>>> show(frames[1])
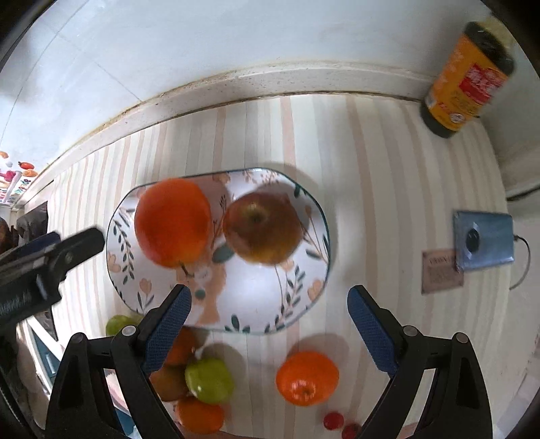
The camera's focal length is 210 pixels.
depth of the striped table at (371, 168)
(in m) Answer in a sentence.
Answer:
It's roughly 0.200 m from the lens.
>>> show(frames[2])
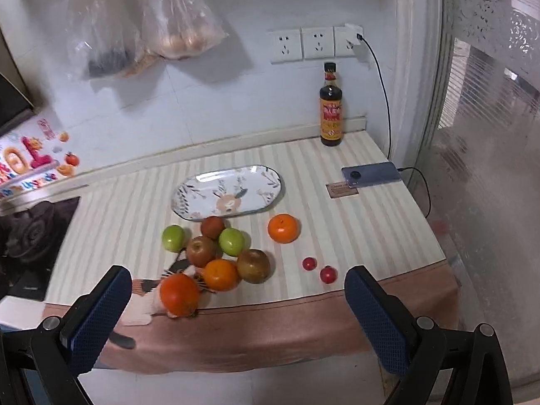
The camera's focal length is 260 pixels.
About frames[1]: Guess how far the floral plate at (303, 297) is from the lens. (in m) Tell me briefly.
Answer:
Somewhere near 0.178 m.
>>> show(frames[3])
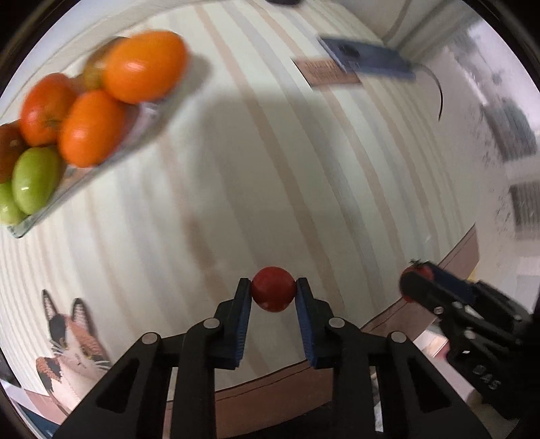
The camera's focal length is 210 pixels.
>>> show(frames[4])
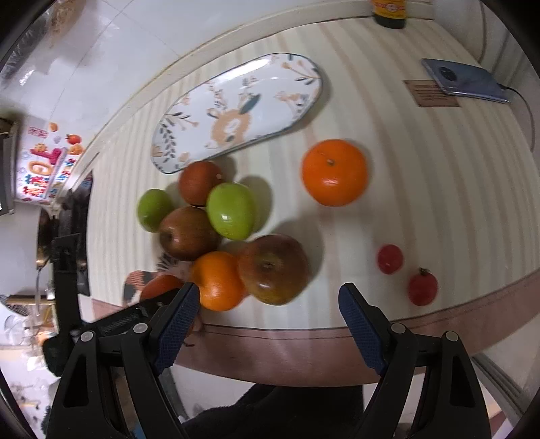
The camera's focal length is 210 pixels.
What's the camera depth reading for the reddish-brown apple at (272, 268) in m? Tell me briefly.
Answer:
0.162 m, roughly.
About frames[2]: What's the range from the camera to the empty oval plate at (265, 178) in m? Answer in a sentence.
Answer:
I'd estimate 0.650 m.
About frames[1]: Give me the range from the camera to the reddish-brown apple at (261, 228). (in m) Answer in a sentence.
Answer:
I'd say 0.150 m.
